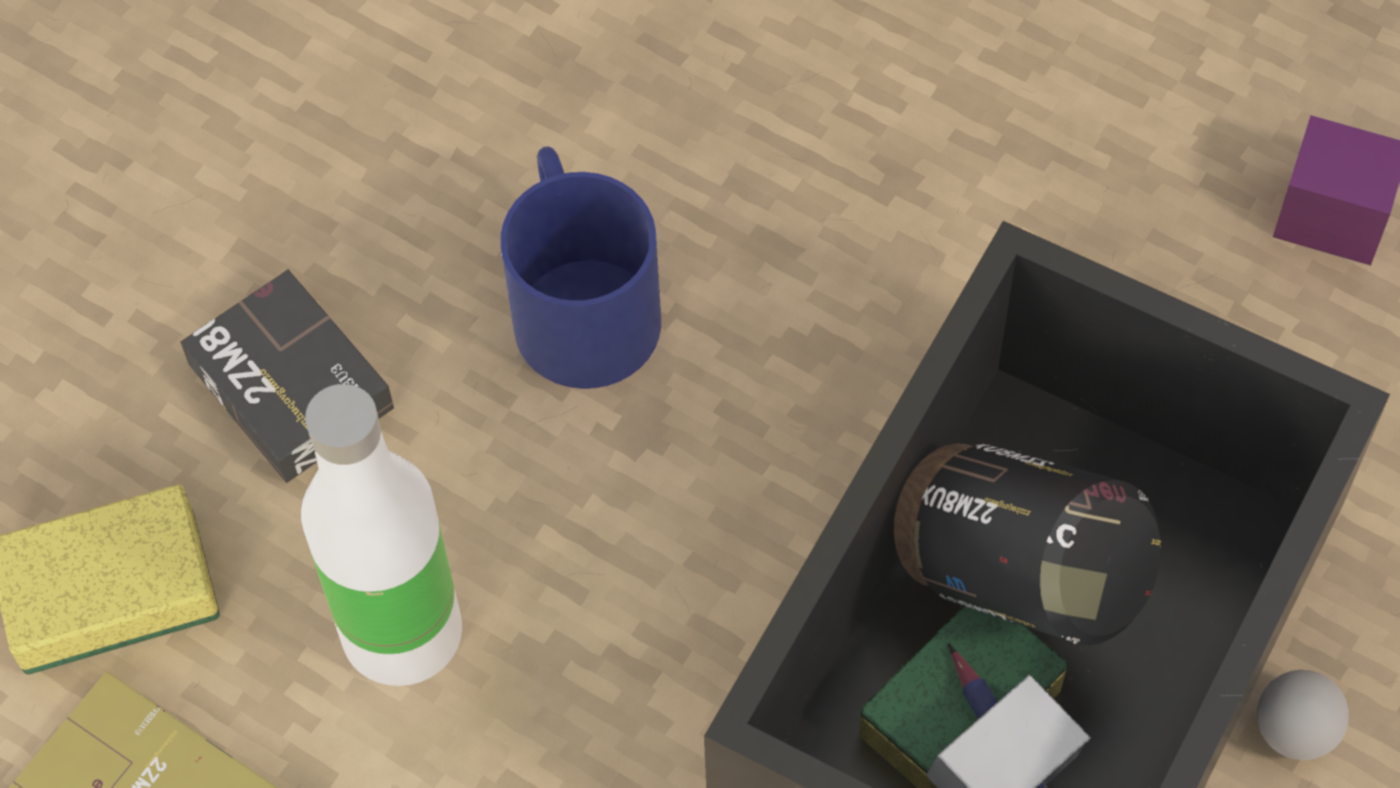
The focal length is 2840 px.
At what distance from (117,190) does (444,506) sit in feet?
0.87

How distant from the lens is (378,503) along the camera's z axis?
48.94 inches

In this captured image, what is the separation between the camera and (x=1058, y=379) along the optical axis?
4.719 feet

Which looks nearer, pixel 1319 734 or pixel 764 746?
pixel 764 746

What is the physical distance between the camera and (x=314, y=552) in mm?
1279

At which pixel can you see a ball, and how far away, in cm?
[1302,714], 133.1 cm

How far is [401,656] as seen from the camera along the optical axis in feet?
4.45

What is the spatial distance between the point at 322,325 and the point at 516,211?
0.402ft

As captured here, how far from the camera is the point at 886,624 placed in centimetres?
139.7

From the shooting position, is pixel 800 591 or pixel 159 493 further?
pixel 159 493

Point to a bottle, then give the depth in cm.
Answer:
(377, 545), 125.8 cm

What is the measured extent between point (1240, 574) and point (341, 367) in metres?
0.46

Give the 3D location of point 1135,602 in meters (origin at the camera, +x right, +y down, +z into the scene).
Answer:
(0.199, 0.095, 1.298)

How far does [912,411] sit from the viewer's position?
132.0 centimetres

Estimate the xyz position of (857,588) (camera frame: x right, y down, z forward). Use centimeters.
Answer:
(7.6, 9.3, 136.1)

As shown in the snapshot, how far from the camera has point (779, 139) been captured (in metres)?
1.53

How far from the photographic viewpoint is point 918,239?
1.50 metres

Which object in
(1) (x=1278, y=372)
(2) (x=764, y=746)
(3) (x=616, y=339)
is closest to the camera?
(2) (x=764, y=746)

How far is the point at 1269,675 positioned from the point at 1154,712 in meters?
0.06
